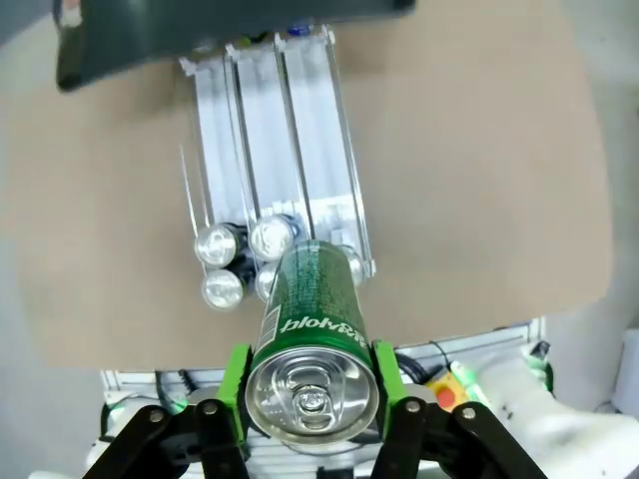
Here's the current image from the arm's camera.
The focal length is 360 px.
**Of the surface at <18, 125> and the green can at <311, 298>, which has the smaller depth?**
The green can at <311, 298>.

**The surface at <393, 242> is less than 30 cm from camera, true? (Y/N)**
N.

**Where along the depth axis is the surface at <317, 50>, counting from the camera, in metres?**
0.508 m.

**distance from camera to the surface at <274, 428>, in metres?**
0.118 m.

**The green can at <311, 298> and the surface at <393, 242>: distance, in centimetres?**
41.0 cm.

